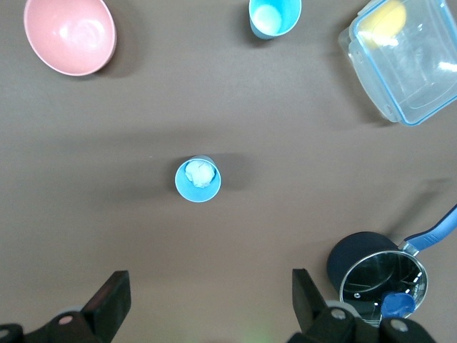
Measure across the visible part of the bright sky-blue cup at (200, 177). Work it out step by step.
Physical size ≈ 8.5 cm
Opposite edges: (178, 189), (217, 170)
Size in the image = sqrt((217 - 178)^2 + (189 - 170)^2) = 43 px
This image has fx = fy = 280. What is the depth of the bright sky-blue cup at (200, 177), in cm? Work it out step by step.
Depth = focal length * physical size / size in the image = 280 * 8.5 / 43 = 55.3 cm
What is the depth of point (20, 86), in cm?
49.6
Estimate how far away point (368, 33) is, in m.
0.428
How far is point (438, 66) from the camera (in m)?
0.450
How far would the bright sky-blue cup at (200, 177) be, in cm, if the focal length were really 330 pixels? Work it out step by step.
Depth = focal length * physical size / size in the image = 330 * 8.5 / 43 = 65.2 cm
